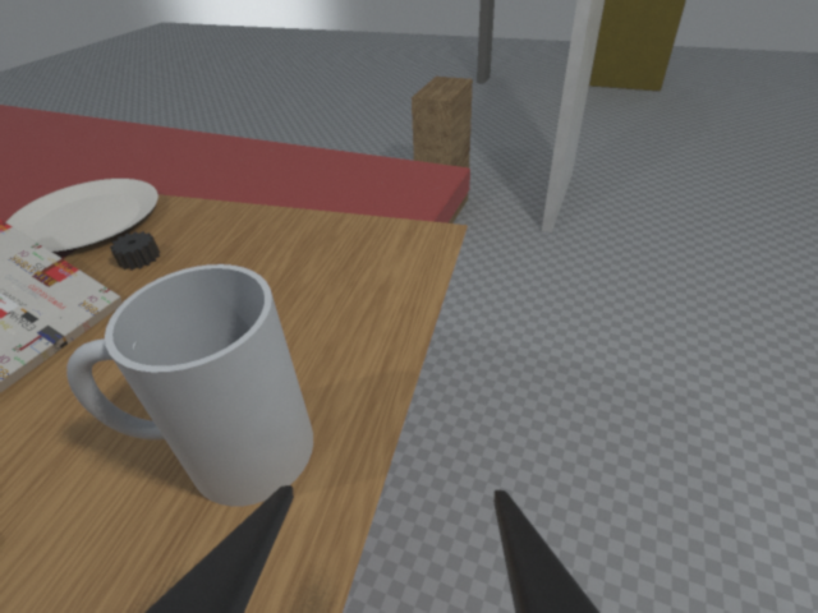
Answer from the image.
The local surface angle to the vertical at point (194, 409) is 0 degrees.
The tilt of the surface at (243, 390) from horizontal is 90 degrees.
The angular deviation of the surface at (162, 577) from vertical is 90 degrees.
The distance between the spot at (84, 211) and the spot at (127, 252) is 13.8 cm.
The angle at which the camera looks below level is 41 degrees.
